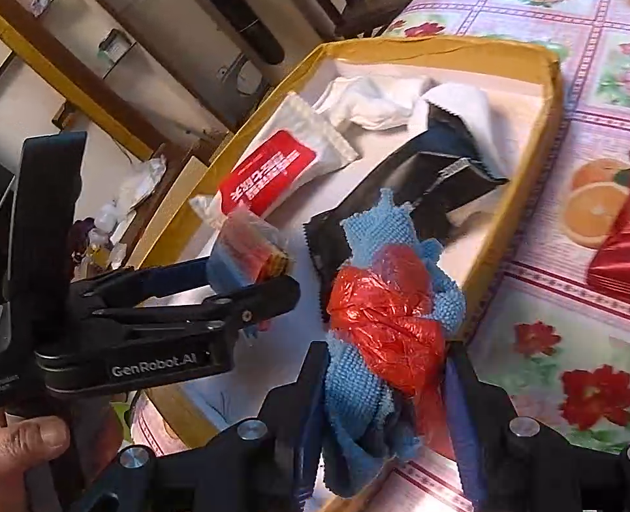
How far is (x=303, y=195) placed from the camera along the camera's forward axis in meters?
0.303

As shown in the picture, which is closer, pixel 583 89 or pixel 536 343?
pixel 536 343

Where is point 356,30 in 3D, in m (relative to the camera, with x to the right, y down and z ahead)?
(0.102, -0.684, 1.081)

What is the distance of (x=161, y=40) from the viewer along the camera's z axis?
169.0cm

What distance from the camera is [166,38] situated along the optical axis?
1707mm

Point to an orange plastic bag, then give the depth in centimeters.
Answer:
(393, 322), 10.6 centimeters

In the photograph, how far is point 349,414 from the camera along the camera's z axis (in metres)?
0.100

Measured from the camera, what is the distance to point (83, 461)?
6.21 inches

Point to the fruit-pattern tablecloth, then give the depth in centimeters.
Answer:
(602, 388), 14.6 centimeters

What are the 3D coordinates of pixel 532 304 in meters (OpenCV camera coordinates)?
(0.112, 0.026, 0.187)

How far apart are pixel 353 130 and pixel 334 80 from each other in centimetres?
8.5

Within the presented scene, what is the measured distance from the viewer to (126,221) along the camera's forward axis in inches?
66.38

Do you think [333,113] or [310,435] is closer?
[310,435]

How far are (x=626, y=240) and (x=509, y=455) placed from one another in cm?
14.6

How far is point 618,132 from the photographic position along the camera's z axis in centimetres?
19.3

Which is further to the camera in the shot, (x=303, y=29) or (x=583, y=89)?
(x=303, y=29)

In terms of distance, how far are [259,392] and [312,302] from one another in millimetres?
65

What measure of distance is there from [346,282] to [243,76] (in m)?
2.232

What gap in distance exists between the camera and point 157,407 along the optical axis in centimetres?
21.5
